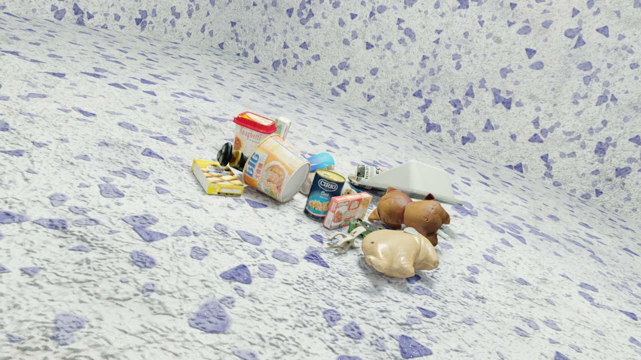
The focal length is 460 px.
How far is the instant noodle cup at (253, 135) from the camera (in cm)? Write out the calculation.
Edge pixels: (249, 111), (249, 156)
Physical size ≈ 13.3 cm
Size in pixels = 156 − 111 = 45 px
Depth = focal length × physical size ÷ size in pixels = 460 × 13.3 ÷ 45 = 136.0 cm
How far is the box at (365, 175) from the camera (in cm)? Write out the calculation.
Edge pixels: (350, 180), (385, 169)
Physical size ≈ 11.8 cm
Size in pixels = √((385 − 350)² + (180 − 169)²) = 37 px
Depth = focal length × physical size ÷ size in pixels = 460 × 11.8 ÷ 37 = 146.7 cm
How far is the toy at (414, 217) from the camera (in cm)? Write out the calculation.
Edge pixels: (381, 196), (449, 223)
Physical size ≈ 18.6 cm
Size in pixels = √((449 − 381)² + (223 − 196)²) = 73 px
Depth = focal length × physical size ÷ size in pixels = 460 × 18.6 ÷ 73 = 117.2 cm
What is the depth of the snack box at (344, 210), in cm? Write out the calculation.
Edge pixels: (323, 226), (371, 195)
Physical size ≈ 14.0 cm
Size in pixels = √((371 − 323)² + (226 − 195)²) = 57 px
Depth = focal length × physical size ÷ size in pixels = 460 × 14.0 ÷ 57 = 113.0 cm
